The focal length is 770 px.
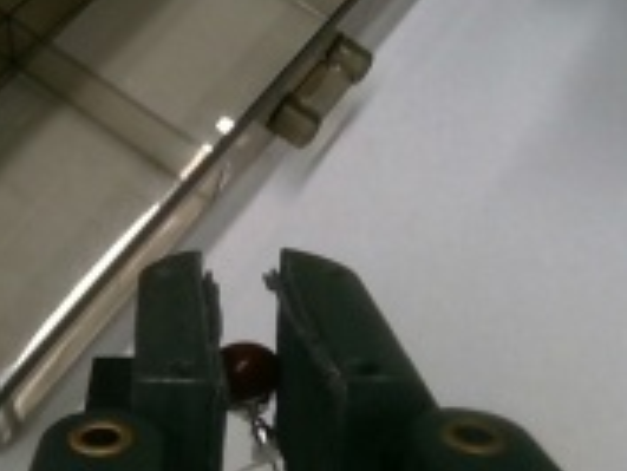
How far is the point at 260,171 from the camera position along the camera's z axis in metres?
0.200

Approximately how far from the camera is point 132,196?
0.186m

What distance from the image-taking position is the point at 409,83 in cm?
22.5

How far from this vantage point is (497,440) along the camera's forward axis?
68mm

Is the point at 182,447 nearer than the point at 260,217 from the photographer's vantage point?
Yes

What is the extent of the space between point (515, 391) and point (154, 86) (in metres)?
0.117

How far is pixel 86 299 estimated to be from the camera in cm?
14.0

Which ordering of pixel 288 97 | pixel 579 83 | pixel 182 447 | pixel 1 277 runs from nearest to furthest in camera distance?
pixel 182 447 < pixel 1 277 < pixel 288 97 < pixel 579 83

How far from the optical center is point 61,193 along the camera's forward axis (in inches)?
7.14

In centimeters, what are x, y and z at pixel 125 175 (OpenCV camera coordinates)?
(-4.7, -1.5, 18.8)

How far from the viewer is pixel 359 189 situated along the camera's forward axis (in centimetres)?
20.4

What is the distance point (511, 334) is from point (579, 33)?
104mm

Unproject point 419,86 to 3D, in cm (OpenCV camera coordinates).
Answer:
(2.8, -4.1, 22.6)

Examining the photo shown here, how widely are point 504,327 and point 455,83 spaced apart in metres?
0.074

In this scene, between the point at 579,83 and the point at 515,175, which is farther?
the point at 579,83

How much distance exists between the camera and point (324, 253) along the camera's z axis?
0.193 m

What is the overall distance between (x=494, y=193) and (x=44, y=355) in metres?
0.128
